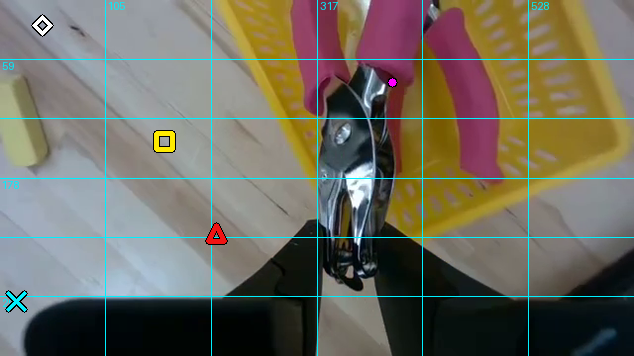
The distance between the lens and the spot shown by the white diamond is 21 centimeters.
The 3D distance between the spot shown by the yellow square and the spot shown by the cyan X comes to 19 centimeters.
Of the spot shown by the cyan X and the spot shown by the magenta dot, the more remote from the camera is the spot shown by the cyan X.
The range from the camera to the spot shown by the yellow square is 21 centimeters.
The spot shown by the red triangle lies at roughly 21 centimeters from the camera.
